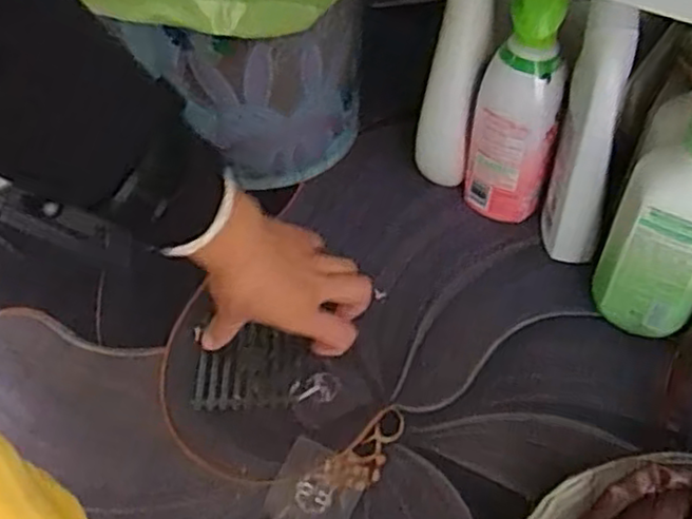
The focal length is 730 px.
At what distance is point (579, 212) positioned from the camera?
1.917 ft

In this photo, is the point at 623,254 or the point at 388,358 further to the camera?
the point at 388,358

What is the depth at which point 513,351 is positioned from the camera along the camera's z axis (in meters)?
0.568

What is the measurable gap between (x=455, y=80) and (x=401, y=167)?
118 mm

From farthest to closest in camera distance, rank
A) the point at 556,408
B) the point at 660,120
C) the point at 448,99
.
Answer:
the point at 448,99, the point at 556,408, the point at 660,120

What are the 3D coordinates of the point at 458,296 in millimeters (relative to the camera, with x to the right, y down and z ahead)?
(94, 31, 601)

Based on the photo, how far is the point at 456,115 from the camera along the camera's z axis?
0.611m

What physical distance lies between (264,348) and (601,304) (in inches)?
10.28

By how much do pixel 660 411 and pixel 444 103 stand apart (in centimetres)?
29.6

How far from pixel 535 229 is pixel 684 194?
18.5 cm

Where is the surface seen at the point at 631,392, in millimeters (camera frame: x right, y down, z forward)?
(210, 98, 529)

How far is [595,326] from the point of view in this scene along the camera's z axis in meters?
0.578

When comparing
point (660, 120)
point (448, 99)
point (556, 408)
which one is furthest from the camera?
point (448, 99)

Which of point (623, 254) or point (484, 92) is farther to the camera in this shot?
point (484, 92)

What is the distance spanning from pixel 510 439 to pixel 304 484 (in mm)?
150

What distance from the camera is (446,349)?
22.42 inches

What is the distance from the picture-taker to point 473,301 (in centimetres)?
59.9

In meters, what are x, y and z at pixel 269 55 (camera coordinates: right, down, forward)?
(-0.058, -0.156, 0.558)

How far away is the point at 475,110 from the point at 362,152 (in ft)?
0.503

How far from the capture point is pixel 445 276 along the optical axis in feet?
2.009

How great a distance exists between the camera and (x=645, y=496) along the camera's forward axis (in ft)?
1.513

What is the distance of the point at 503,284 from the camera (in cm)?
60.9

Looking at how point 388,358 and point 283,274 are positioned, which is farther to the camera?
point 388,358
